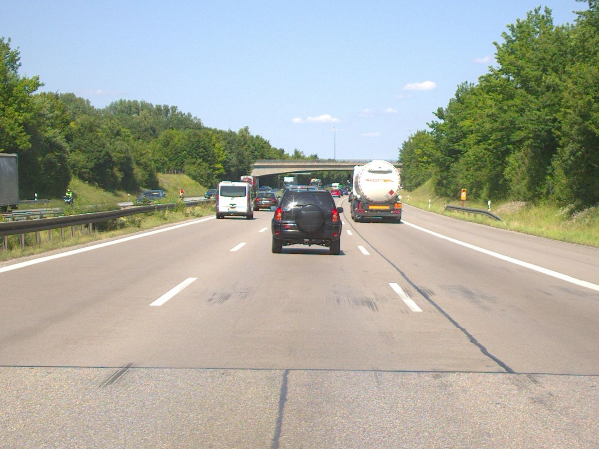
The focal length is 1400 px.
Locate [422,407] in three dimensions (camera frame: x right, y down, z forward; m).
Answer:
(0.86, 1.28, 9.83)

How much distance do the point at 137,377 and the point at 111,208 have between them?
34910mm

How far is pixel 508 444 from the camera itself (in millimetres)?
8475

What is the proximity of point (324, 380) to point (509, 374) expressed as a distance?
1694 millimetres

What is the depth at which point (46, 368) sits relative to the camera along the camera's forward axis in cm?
1156

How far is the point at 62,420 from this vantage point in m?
9.01

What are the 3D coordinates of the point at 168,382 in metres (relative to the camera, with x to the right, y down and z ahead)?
(-1.01, 1.21, 10.86)

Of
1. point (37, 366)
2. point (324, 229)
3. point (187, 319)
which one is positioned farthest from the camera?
point (324, 229)

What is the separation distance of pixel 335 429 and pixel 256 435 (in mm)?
578

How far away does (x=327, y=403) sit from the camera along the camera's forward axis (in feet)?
32.3

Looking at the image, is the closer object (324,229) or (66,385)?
(66,385)

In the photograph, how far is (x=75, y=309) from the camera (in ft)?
56.3

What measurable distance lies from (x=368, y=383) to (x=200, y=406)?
1.72 m

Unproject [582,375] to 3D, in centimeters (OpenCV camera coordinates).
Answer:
(239, 127, 1183)

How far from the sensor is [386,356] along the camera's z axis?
42.5ft

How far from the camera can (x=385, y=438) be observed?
28.4ft

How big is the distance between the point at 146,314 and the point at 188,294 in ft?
10.7

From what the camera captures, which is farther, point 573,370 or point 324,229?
point 324,229

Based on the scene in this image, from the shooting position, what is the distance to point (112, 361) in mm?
12082

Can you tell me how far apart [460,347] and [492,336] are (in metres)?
1.38

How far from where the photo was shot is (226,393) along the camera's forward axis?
1037 centimetres

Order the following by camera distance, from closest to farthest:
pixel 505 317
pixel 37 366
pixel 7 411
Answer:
pixel 7 411 < pixel 37 366 < pixel 505 317

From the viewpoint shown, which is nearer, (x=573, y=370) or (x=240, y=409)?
(x=240, y=409)
